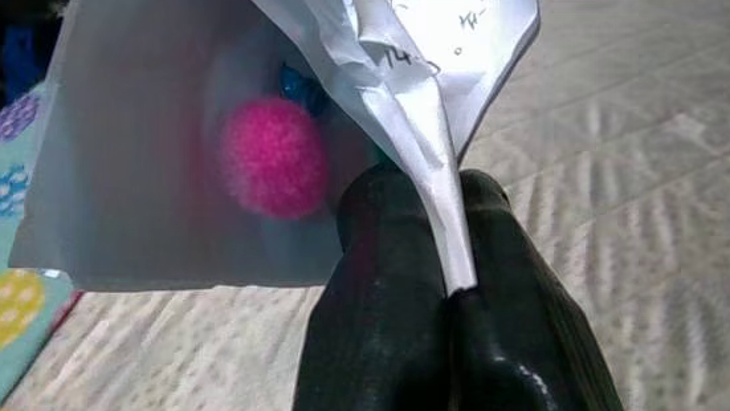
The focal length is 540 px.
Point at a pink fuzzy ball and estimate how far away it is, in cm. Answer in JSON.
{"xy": [273, 165], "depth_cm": 9.6}
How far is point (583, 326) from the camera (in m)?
0.065
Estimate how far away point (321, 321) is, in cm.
6.1
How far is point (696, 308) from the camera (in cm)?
47.3
